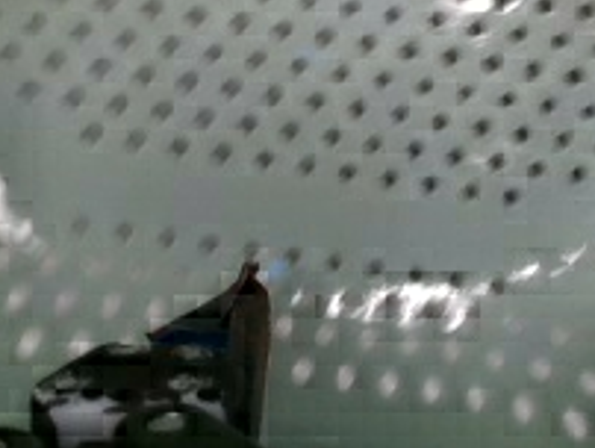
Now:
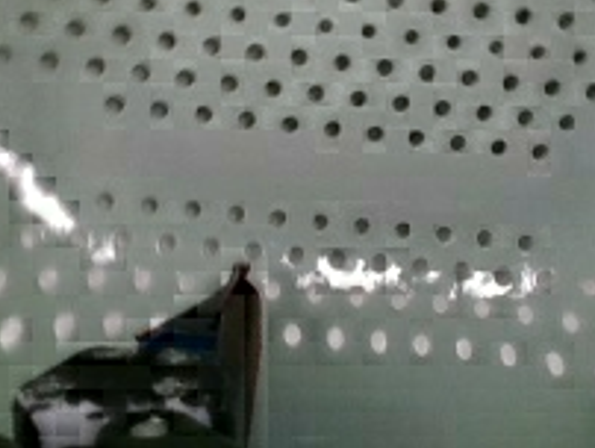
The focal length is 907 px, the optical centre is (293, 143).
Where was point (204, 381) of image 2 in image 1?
on the gripper
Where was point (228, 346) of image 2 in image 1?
on the gripper
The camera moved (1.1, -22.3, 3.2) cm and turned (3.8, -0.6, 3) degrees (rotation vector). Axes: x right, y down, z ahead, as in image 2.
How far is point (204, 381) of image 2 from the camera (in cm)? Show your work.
Same point in image 1: it moves with the camera, so can't triangulate
Depth ~ 11.3 cm
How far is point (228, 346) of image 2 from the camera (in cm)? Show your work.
Same point in image 1: it moves with the camera, so can't triangulate
Depth ~ 12.8 cm
